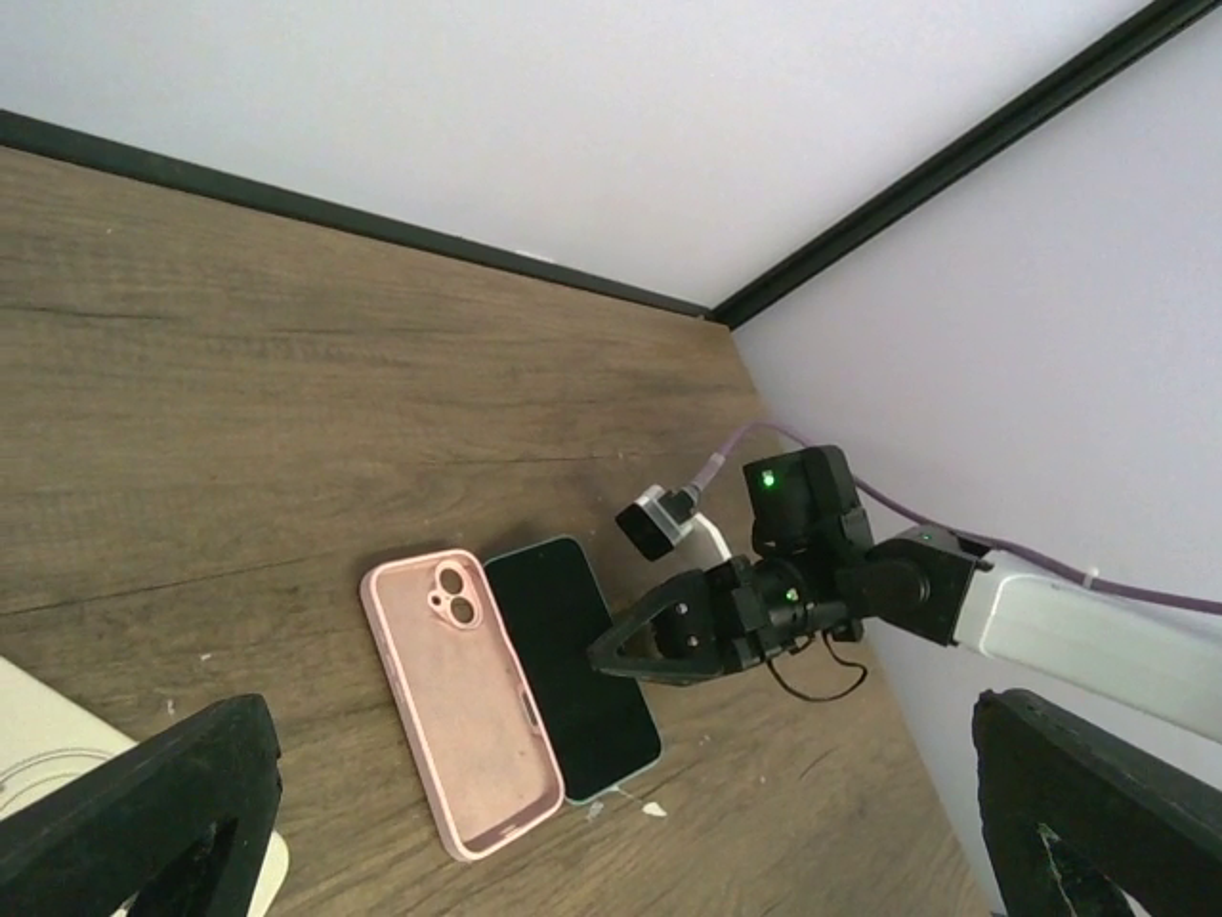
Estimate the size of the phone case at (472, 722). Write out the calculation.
Physical size ≈ 15.2 cm
Endpoints: (417, 559), (512, 839)
Size in the image = √((512 - 417)² + (839 - 559)²) = 296 px
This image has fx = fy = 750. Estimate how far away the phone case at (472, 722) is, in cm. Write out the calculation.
Depth = focal length · physical size / size in the image = 750 · 15.2 / 296 = 38.5 cm
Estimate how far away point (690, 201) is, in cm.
69.6
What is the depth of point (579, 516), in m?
0.54
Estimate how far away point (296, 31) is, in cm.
39.7
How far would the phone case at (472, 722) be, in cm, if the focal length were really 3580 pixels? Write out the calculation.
Depth = focal length · physical size / size in the image = 3580 · 15.2 / 296 = 183.8 cm
